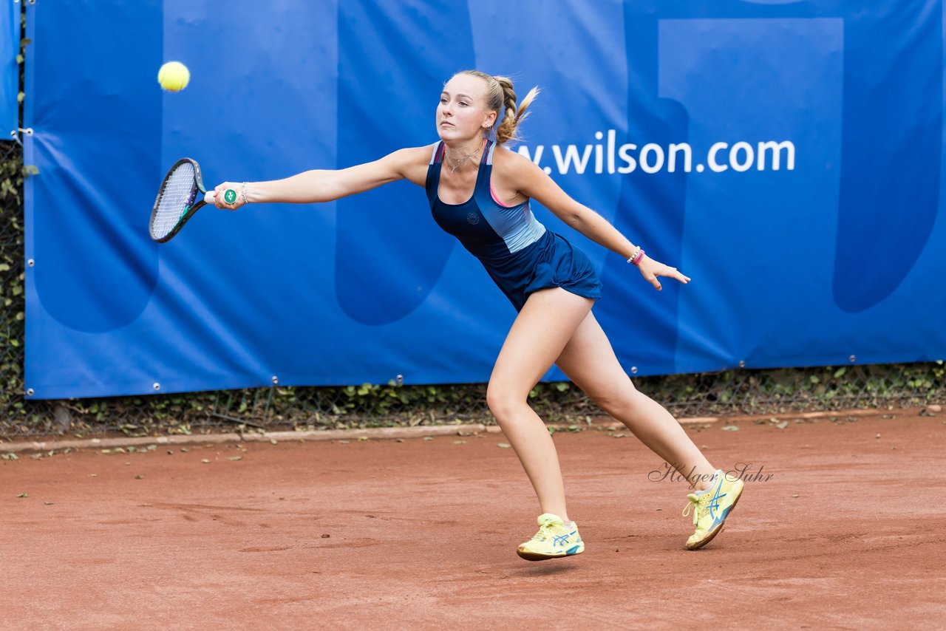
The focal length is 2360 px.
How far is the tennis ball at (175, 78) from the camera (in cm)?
980.5
